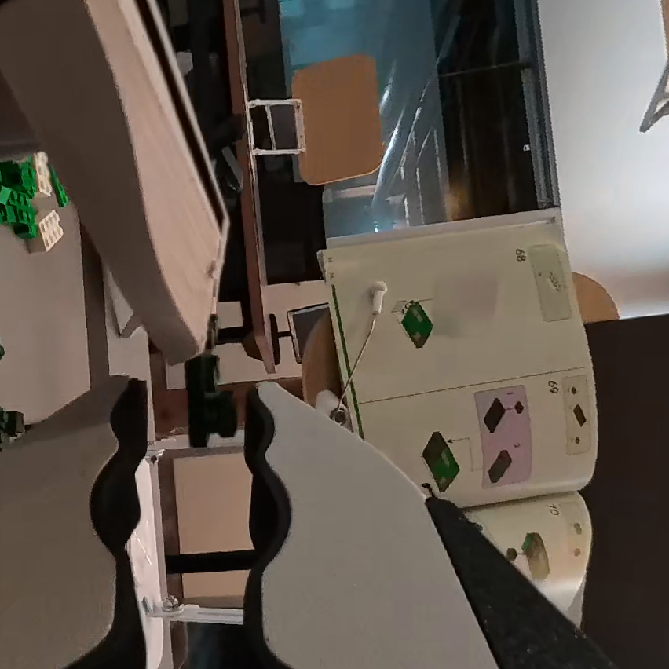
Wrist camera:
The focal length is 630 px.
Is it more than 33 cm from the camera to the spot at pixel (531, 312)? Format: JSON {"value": true}
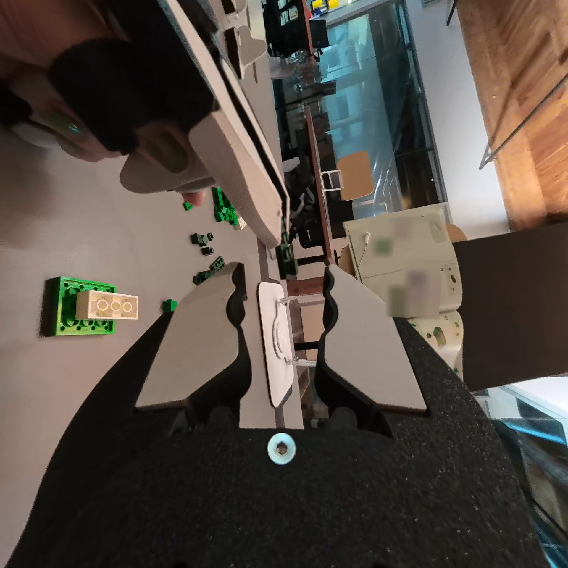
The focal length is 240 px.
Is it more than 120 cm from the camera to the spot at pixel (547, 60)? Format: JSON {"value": true}
